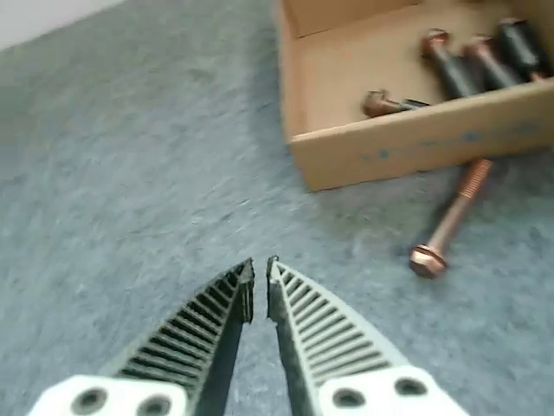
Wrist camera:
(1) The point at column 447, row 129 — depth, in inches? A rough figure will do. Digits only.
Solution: 8
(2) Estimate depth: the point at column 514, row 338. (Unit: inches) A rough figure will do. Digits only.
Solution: 7
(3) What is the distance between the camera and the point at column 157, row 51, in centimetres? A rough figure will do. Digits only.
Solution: 36
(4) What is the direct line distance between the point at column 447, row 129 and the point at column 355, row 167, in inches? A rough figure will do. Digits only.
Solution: 2
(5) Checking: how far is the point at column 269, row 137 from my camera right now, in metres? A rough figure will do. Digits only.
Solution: 0.27
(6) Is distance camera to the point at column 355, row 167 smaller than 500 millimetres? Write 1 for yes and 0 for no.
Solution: 1
